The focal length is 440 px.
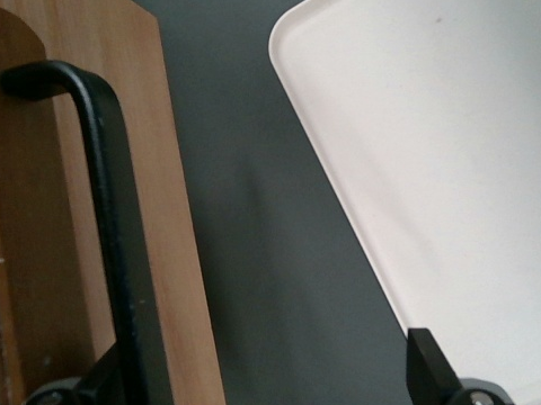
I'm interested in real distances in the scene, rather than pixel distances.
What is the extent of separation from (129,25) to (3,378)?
181mm

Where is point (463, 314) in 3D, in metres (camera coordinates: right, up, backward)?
(0.155, -0.090, -0.340)

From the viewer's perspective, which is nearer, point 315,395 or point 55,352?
point 55,352

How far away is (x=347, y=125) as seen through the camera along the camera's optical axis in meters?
0.365

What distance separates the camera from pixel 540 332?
0.322m

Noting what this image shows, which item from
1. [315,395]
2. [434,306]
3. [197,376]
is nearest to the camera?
[197,376]

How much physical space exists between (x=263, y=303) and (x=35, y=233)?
27.6 centimetres

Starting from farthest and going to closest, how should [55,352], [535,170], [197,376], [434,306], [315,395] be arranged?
[315,395] → [434,306] → [535,170] → [197,376] → [55,352]

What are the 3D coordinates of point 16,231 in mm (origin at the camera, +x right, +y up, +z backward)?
(-75, -8, -134)

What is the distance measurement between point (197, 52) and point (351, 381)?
0.328 meters

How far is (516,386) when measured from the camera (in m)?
0.329

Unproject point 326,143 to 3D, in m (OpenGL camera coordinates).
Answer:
(0.048, 0.051, -0.372)

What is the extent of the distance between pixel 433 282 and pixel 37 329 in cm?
29.4

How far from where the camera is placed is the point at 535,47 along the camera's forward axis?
316 millimetres

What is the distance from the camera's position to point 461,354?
34.1cm

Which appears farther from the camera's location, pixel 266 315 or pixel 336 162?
pixel 266 315

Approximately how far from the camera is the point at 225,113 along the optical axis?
0.401 m

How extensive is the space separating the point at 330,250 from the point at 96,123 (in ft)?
0.911

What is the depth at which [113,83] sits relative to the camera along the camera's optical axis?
0.207m

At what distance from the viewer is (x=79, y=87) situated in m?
0.126

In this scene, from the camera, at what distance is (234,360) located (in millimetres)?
405

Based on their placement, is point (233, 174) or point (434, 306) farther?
point (233, 174)

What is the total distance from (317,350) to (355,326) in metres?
0.041
